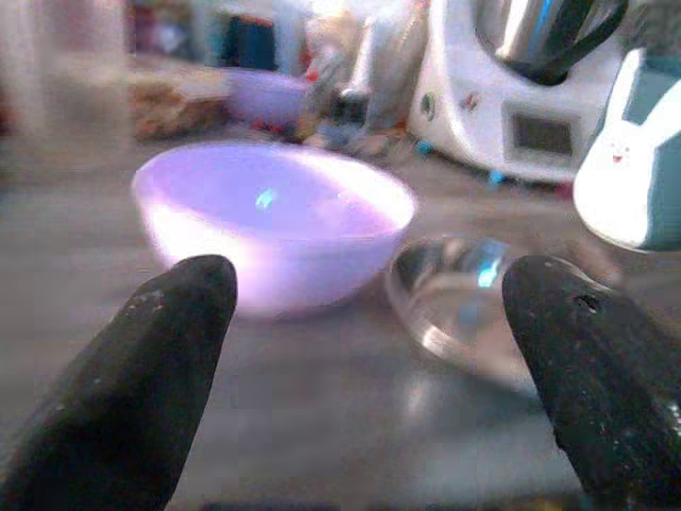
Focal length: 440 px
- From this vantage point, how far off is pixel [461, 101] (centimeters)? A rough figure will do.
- The depth is 55 centimeters.
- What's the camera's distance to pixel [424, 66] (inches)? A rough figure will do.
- Somewhere near 25 inches.
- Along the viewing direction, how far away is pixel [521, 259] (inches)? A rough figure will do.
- About 4 inches.
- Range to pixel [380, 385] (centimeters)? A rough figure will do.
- It's roughly 18 centimeters from the lens.
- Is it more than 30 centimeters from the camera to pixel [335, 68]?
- yes
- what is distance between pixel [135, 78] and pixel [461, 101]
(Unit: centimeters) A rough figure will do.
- It's about 38 centimeters.
